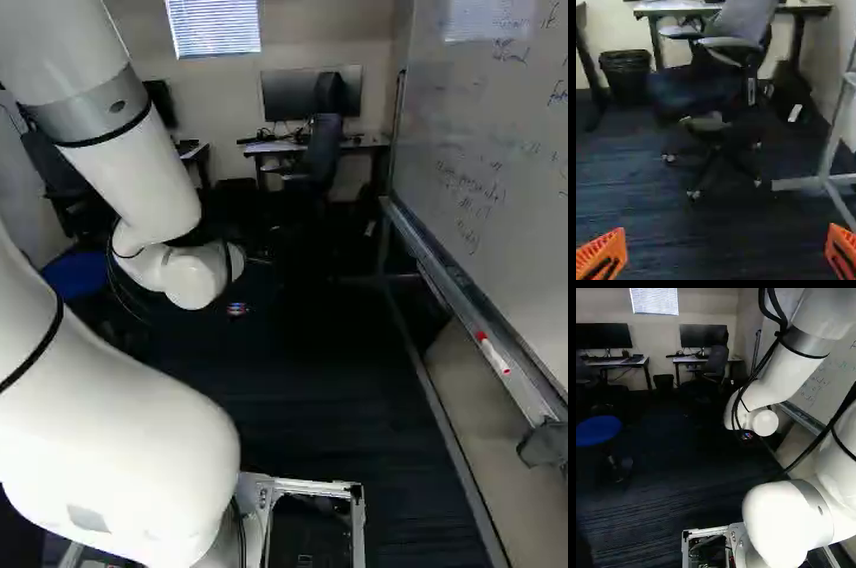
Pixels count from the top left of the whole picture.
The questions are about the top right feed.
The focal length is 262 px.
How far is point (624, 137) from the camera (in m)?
1.859
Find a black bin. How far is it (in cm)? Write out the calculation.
Position in the image: (627, 77)
Edges: (624, 51), (624, 105)
Apparent size = 105 − 51 = 54 px
Actual size ≈ 42.8 cm
Depth = focal length × actual size ÷ apparent size = 262 × 42.8 ÷ 54 = 207.7 cm
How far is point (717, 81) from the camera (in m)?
1.246
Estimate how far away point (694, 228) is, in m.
1.247
